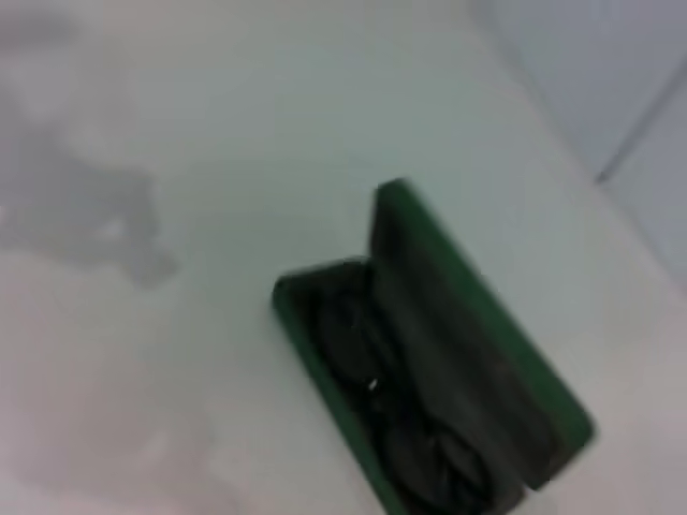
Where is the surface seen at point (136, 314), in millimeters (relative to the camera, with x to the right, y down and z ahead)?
(-106, 28, 324)

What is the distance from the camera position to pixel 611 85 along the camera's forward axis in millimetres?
444

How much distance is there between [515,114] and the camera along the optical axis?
1.701ft

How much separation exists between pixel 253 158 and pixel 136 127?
71mm

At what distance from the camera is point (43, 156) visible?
0.358m

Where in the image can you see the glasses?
(404, 423)

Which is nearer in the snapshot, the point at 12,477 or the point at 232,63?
the point at 12,477

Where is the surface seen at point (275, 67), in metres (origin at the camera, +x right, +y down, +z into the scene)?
(-0.054, -0.138, 0.466)

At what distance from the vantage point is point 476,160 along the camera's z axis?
0.471 meters

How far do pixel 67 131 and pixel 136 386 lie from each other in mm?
162

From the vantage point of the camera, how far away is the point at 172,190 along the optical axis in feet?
1.233

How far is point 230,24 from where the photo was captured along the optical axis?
47.1 cm

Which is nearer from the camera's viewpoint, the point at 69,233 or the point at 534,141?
the point at 69,233

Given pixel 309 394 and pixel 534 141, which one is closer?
pixel 309 394

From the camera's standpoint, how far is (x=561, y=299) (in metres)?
0.412

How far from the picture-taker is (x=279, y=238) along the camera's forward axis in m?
0.381

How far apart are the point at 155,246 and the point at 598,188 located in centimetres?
30.9

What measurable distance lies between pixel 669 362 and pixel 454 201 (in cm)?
16.7
